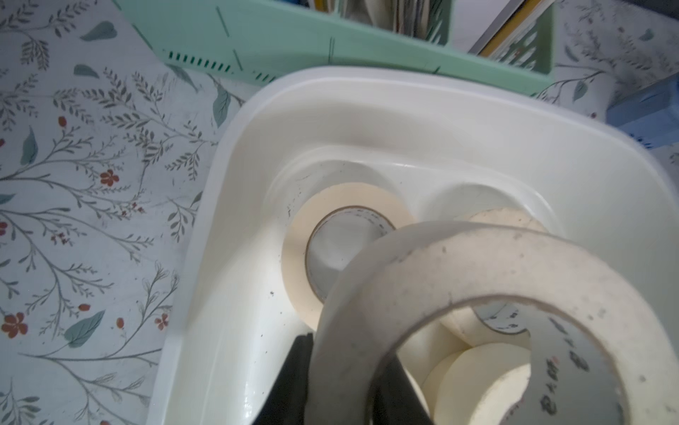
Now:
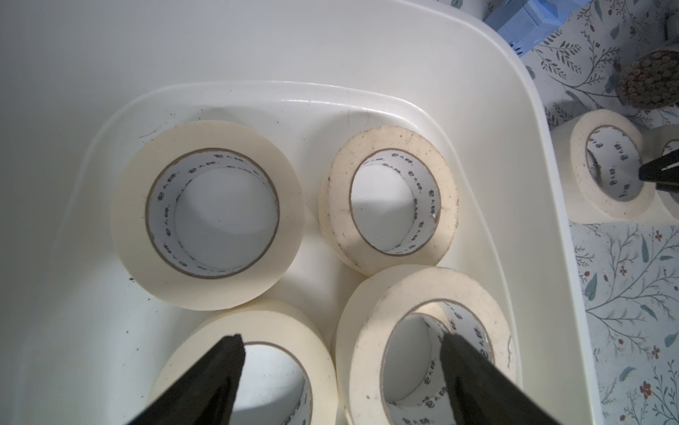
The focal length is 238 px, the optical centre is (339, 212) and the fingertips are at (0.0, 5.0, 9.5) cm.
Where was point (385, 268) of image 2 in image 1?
[490, 343]
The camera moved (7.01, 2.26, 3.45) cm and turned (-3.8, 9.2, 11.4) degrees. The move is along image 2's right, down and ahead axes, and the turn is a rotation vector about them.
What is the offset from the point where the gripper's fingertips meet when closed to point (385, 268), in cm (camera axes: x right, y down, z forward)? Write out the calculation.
In image 1: (490, 343)
Lens distortion: small
With the camera's turn undone = (490, 343) rotated by (3.8, -9.2, -11.4) degrees = (456, 288)
Shift in x = 456 - 385 = 71 px
Pixels from centre = 456 - 339 = 117 px
Depth = (focal length · move right - pixels from centre · move ahead) / shift = (238 · 7.01 - 117 · 3.45) / 71 = (1668.38 - 403.65) / 71 = 1264.73 / 71 = 17.8 cm
Right of the camera ≈ 3.5 cm
Down from the camera ≈ 4.0 cm
Offset = (right, down, depth) - fingertips = (3.5, 4.0, 17.8) - (0.0, 5.0, 9.5) = (3.5, -1.0, 8.3) cm
Between the fingers? no
